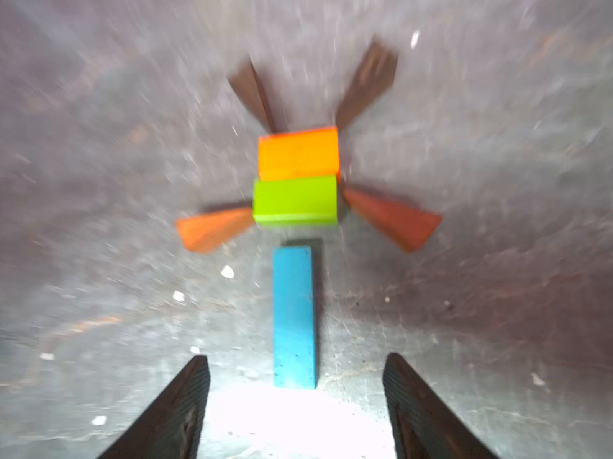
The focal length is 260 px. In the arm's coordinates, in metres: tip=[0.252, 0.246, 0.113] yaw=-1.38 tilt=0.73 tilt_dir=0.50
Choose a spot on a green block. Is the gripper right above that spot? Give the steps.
Green block: pixel (298, 201)
Going straight down, the gripper lands at: (330, 330)
Error right in the picture: about -0.017 m
Error up in the picture: about 0.085 m
Picture right, in the arm's axes = (cos(yaw), sin(yaw)) = (cos(-1.38), sin(-1.38)) = (0.190, -0.982)
Picture up, in the arm's axes = (-sin(yaw), cos(yaw)) = (0.982, 0.190)
Move = error right * picture right + error up * picture up = -0.017 * (0.190, -0.982) + 0.085 * (0.982, 0.190) = (0.080, 0.033) m
Target = tip + move = (0.252, 0.246) + (0.080, 0.033) = (0.332, 0.279) m
Distance to move = sqrt(0.080^2 + 0.033^2) = 0.087 m
Lined up (within 0.02 m)? 0.087 >= 0.02, so no
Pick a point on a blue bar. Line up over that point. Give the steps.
Blue bar: pixel (295, 373)
Going straight down, the gripper lands at: (330, 330)
Error right in the picture: about -0.022 m
Error up in the picture: about -0.025 m
Picture right, in the arm's axes = (cos(yaw), sin(yaw)) = (cos(-1.38), sin(-1.38)) = (0.190, -0.982)
Picture up, in the arm's axes = (-sin(yaw), cos(yaw)) = (0.982, 0.190)
Move = error right * picture right + error up * picture up = -0.022 * (0.190, -0.982) + (-0.025) * (0.982, 0.190) = (-0.029, 0.017) m
Target = tip + move = (0.252, 0.246) + (-0.029, 0.017) = (0.223, 0.263) m
Distance to move = sqrt((-0.029)^2 + 0.017^2) = 0.034 m
Lined up to begin with (within 0.02 m)? 0.034 >= 0.02, so no
